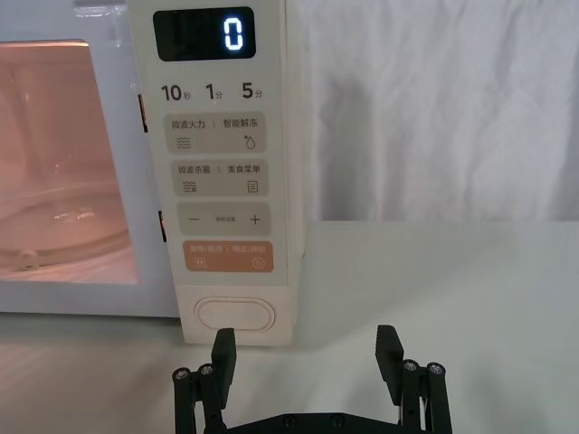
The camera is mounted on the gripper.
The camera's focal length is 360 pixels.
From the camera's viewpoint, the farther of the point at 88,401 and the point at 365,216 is the point at 365,216.
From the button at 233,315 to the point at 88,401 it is 4.3 inches.
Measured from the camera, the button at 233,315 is 9.8 inches away.
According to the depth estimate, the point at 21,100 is 19.2 inches from the camera.
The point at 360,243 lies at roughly 17.2 inches from the camera.
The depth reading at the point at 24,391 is 9.5 inches.
